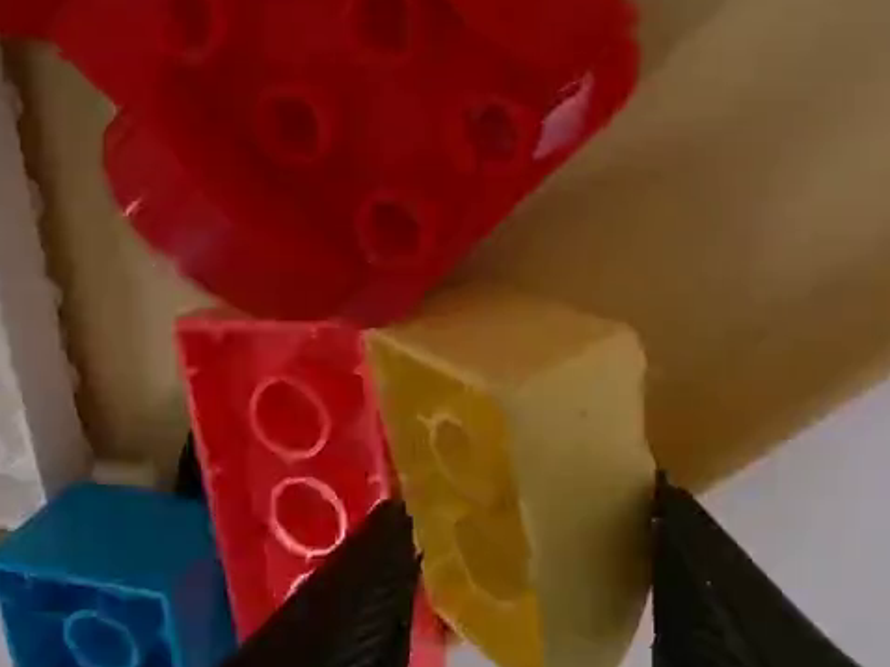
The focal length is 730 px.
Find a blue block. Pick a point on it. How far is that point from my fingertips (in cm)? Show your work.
Where the fingertips would meet: pixel (533, 532), depth ≈ 9.5 cm
Blue block: pixel (105, 580), depth ≈ 10.4 cm
Forward = object depth - fingertip depth = 10.4 - 9.5 = 0.9 cm
Right of the fingertips ≈ -6.2 cm
Down from the fingertips ≈ 1.0 cm
Distance = √(forward² + right² + down²) = √(0.9² + (-6.2)² + 1.0²) = 6.3 cm
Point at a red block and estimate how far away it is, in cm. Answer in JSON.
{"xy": [289, 464], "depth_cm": 10.0}
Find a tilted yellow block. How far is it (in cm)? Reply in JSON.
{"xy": [589, 485], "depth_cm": 8.3}
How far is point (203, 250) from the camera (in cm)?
7.9
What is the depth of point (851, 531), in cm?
11.6
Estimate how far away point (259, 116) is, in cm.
8.0
